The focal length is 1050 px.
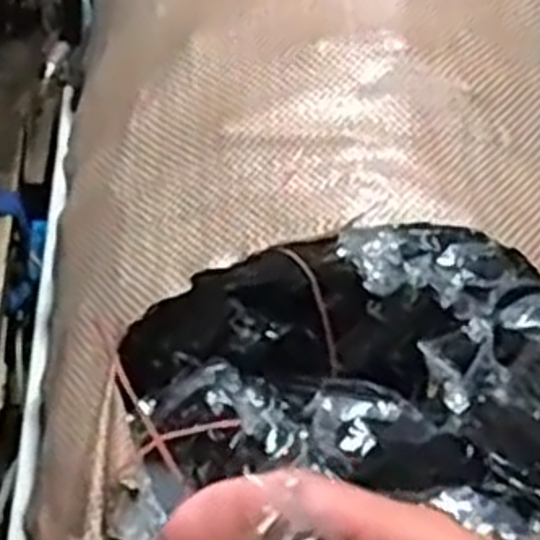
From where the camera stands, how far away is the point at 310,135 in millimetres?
635

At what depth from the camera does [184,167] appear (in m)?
0.64

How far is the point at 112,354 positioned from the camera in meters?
0.60

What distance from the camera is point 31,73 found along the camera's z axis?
0.86 metres

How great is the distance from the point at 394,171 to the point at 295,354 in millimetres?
126

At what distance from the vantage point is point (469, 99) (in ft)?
2.13

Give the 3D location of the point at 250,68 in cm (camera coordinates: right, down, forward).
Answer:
(-1.2, -12.7, 66.3)

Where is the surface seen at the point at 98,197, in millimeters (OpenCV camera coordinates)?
(-109, -46, 658)

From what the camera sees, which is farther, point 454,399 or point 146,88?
point 146,88

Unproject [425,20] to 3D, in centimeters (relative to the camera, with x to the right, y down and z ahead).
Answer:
(10.0, -16.1, 68.1)

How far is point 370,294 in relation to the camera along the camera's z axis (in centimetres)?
60.7

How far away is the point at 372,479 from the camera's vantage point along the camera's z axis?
0.56m

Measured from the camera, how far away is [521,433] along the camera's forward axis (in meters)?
0.57

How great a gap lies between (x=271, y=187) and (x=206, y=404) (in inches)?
5.51

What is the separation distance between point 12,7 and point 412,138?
1.328 ft

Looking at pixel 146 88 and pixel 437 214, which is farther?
pixel 146 88

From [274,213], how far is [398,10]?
170 mm

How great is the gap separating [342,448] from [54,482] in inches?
6.81

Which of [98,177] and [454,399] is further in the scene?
[98,177]

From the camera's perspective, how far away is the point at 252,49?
669mm

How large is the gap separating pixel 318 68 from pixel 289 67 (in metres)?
0.02
